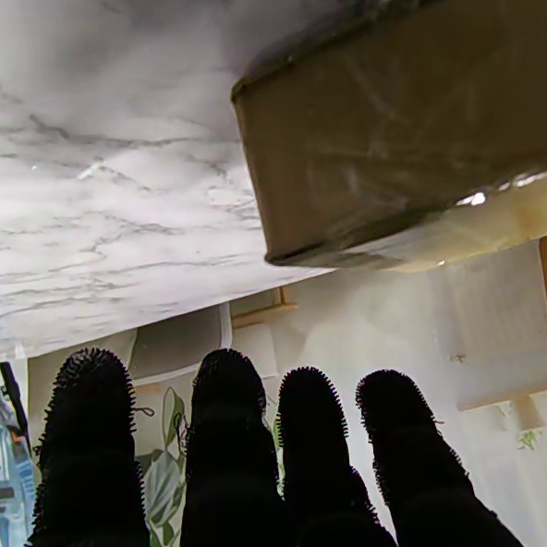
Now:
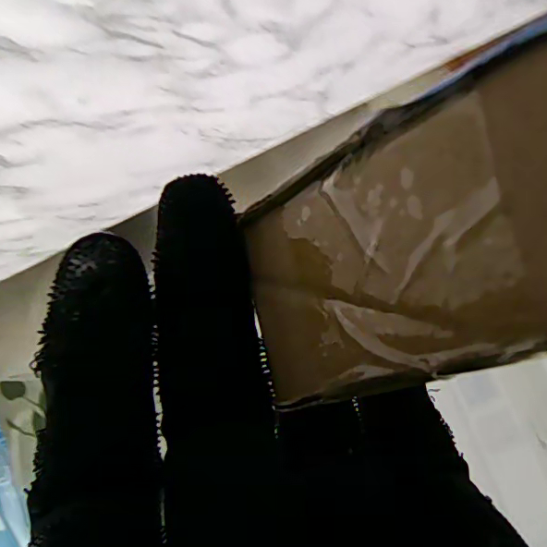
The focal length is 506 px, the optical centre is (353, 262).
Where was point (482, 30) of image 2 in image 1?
out of view
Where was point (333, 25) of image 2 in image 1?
hidden
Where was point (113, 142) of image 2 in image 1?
[208, 270]
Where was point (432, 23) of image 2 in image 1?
hidden
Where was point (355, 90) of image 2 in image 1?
hidden
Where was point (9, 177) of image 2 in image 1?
[109, 293]
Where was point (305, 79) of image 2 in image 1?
hidden
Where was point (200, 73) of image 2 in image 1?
hidden
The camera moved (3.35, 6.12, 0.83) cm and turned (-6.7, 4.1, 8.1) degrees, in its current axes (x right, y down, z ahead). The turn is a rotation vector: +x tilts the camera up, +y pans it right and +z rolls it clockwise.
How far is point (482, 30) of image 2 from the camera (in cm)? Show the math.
Same point in image 1: out of view, so can't triangulate
Estimated depth ≈ 40.9 cm
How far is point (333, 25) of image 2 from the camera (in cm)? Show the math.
Same point in image 1: hidden, so can't triangulate
Estimated depth ≈ 30.3 cm
